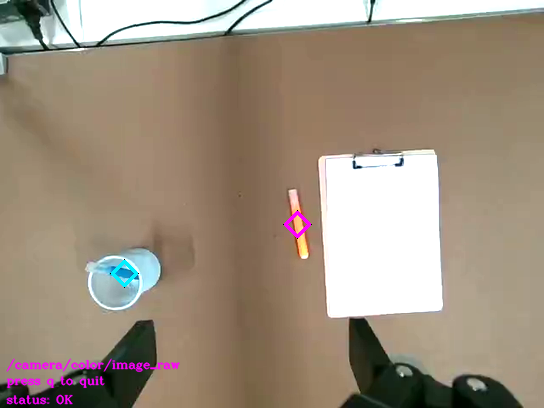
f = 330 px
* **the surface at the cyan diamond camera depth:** 0.553 metres
